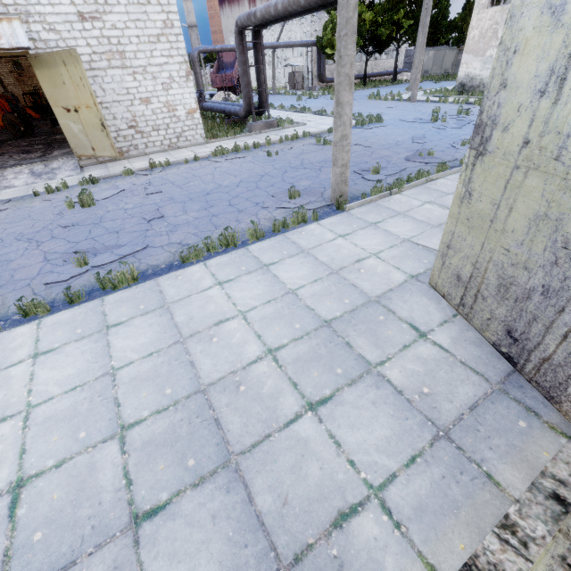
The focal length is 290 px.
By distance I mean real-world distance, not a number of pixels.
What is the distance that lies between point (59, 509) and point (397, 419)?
353 centimetres

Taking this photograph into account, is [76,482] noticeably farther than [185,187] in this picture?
No

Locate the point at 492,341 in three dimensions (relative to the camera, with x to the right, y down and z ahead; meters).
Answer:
(2.71, 0.73, 3.74)

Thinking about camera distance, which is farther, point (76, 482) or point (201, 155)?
point (201, 155)

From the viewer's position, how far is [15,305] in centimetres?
487

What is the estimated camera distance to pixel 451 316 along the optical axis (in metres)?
4.39

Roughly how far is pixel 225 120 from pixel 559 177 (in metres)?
21.6

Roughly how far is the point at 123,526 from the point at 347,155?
25.6ft

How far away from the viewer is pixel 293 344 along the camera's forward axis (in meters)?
4.16

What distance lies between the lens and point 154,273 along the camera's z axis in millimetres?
5930

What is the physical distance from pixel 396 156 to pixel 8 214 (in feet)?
45.8

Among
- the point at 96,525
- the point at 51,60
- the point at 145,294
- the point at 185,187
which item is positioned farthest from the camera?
the point at 51,60

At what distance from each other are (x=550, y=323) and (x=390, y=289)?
2.26m

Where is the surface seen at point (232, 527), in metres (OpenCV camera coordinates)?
(-0.48, 2.17, 2.55)

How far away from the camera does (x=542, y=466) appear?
2.76 meters

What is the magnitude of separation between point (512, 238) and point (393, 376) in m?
2.10

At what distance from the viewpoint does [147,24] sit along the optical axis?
12.9 m

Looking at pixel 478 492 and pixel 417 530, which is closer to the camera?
pixel 417 530

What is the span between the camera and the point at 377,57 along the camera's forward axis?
45.0m

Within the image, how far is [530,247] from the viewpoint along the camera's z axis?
302 cm

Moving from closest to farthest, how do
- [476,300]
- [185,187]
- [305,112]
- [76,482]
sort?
[76,482] → [476,300] → [185,187] → [305,112]

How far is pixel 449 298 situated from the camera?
4410 millimetres

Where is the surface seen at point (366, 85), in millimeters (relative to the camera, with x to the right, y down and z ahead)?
(10208, -25322, 36094)
